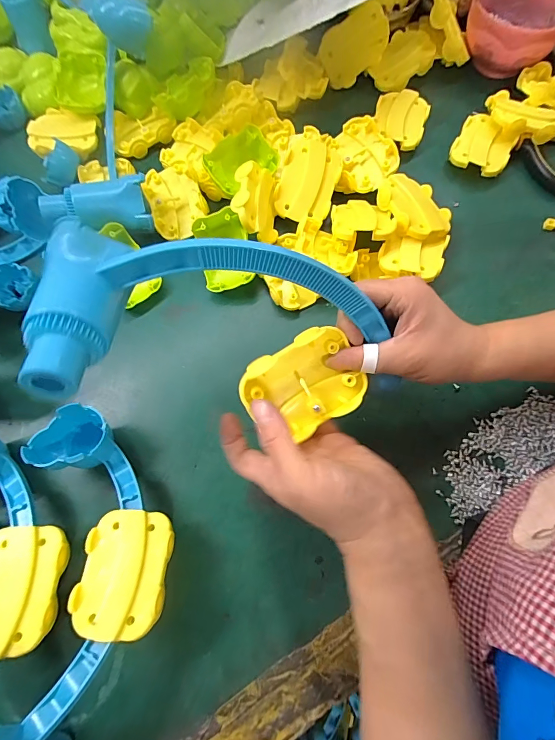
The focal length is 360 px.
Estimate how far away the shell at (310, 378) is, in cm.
25.8
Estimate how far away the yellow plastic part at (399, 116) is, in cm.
44.9
